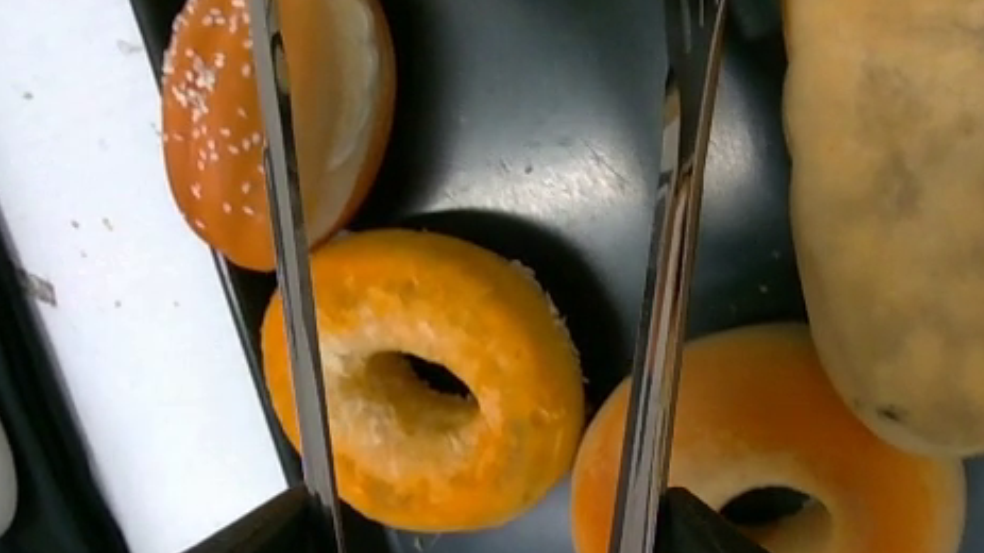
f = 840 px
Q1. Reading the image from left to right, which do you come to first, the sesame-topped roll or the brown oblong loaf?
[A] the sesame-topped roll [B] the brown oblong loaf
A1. A

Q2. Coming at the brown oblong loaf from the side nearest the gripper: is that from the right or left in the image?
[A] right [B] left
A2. B

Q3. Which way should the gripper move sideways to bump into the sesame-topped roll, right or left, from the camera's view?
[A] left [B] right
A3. A

